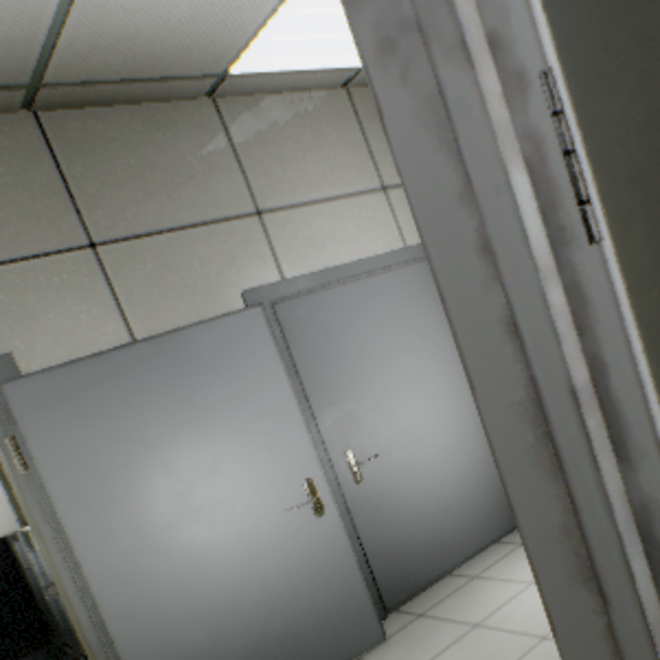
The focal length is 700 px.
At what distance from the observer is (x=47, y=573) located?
5.50 metres

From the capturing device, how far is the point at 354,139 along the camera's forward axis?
194 inches

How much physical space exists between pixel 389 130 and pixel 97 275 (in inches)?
125

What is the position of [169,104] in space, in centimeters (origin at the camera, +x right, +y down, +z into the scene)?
(-86, -121, 427)

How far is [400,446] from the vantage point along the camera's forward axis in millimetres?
4553

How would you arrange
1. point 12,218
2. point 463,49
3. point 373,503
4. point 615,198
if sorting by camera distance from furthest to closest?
point 373,503, point 12,218, point 463,49, point 615,198

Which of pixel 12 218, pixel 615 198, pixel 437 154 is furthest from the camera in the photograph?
pixel 12 218

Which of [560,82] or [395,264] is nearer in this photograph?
[560,82]

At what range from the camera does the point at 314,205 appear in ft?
15.2

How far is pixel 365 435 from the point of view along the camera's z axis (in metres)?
4.43

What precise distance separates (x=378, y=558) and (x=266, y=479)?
1.06m

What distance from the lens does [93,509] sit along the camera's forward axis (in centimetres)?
340

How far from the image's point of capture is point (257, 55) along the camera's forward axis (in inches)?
160

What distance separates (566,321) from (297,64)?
3903 mm

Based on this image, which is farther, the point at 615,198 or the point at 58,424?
the point at 58,424

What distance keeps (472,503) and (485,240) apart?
4.25 m

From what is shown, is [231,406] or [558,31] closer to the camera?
[558,31]

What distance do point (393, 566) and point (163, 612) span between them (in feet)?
5.03

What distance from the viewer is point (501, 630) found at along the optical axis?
3.48m

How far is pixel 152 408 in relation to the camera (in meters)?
3.59

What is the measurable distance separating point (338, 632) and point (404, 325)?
2.06 m

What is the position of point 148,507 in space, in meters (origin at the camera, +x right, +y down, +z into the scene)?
(-0.89, 0.90, 3.49)

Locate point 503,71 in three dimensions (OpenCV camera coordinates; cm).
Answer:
(18, -26, 76)
